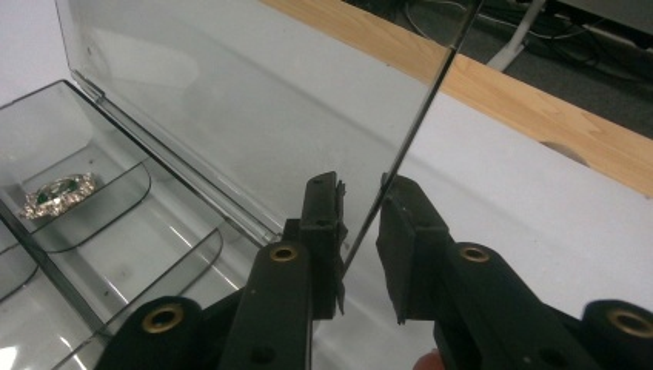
Need the closer of the spot at pixel column 82, row 153 and the spot at pixel column 34, row 262 to the camera.
spot at pixel column 34, row 262
Camera-to-spot at pixel column 97, row 241 range? (in cm)
17.2
What is the depth value of the spot at pixel column 99, row 233? (in cm)
17.4
Please tell me the depth of the spot at pixel column 530, row 182 as seen from the camera. (in cm)
21.8
What's the camera depth reading for the spot at pixel column 589, row 228? (in cm)
20.1
please estimate depth for the spot at pixel column 542, row 42
(in cm)
150.9
